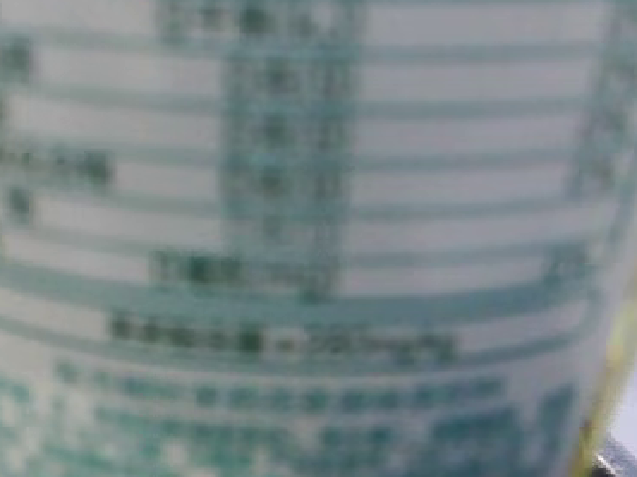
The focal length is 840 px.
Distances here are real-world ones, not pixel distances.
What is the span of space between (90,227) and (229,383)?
0.01m

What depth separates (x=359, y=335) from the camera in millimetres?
47

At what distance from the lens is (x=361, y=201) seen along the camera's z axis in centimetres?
4.2

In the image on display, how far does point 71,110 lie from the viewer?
0.04m

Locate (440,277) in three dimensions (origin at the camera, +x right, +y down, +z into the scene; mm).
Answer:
(6, 2, 46)

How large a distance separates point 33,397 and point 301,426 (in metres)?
0.02

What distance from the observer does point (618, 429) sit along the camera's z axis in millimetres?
381

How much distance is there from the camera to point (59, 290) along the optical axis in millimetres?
45

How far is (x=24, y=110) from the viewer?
0.04m

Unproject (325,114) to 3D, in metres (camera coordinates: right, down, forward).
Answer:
(0.000, -0.006, 0.039)

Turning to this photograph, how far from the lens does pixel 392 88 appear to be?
0.04 meters

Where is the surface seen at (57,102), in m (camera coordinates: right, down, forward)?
(-0.012, -0.006, 0.039)

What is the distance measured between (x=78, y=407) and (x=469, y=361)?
23 mm

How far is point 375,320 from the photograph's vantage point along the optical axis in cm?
4.6

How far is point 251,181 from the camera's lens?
4.1 centimetres
